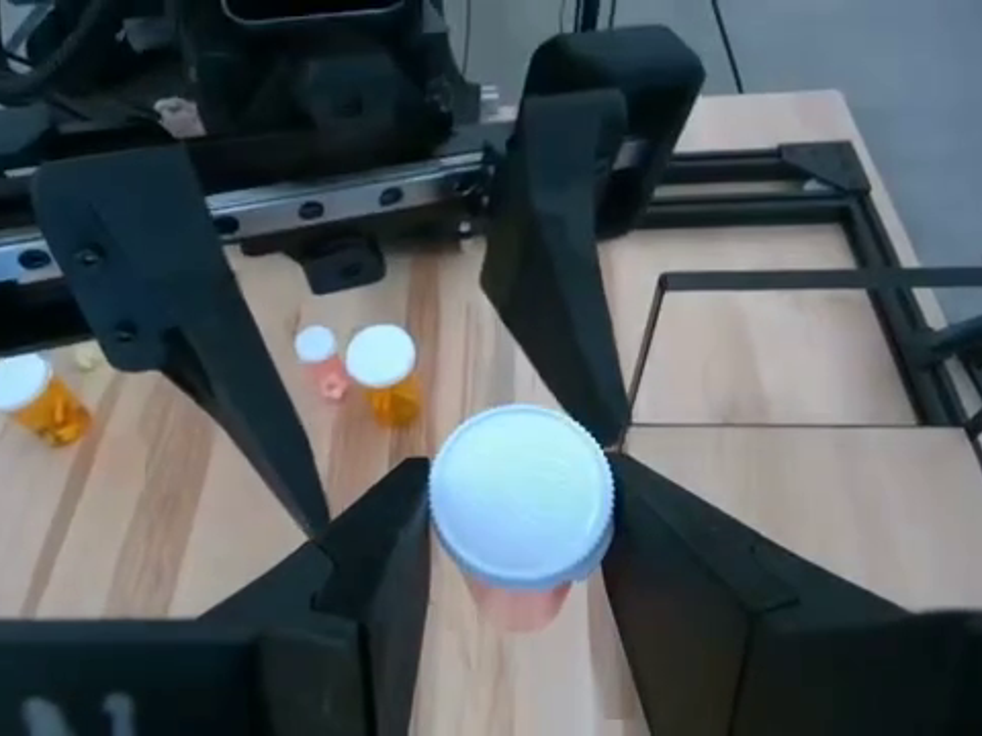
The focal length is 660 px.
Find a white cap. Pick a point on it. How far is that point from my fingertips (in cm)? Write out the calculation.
Where the fingertips would meet: at (510, 483), depth ≈ 10.9 cm
White cap: at (524, 491), depth ≈ 8.7 cm
Forward = object depth - fingertip depth = 8.7 - 10.9 = -2.2 cm
Right of the fingertips ≈ 0.0 cm
Down from the fingertips ≈ -0.3 cm
Straight-line distance = √(forward² + right² + down²) = √((-2.2)² + 0.0² + (-0.3)²) = 2.2 cm
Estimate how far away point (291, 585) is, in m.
0.063
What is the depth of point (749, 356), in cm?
47.9
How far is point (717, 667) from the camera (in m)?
0.064
